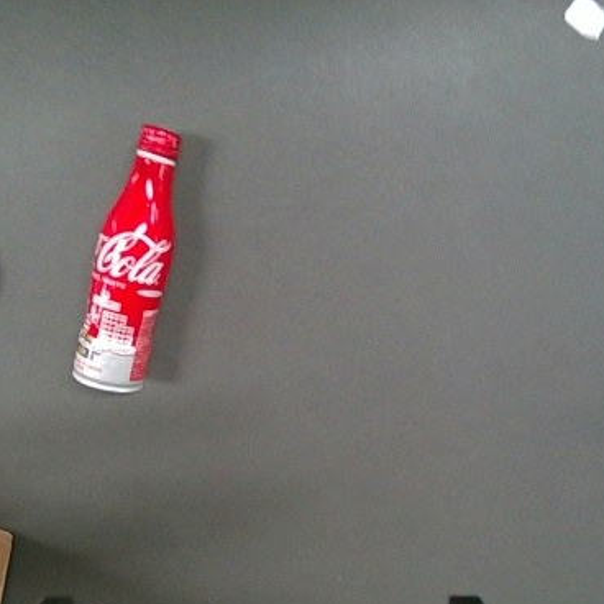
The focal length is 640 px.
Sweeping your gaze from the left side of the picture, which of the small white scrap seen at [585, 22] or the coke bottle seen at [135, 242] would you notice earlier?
The coke bottle.
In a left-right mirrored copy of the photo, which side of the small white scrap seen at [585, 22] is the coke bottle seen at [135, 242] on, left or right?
Right.
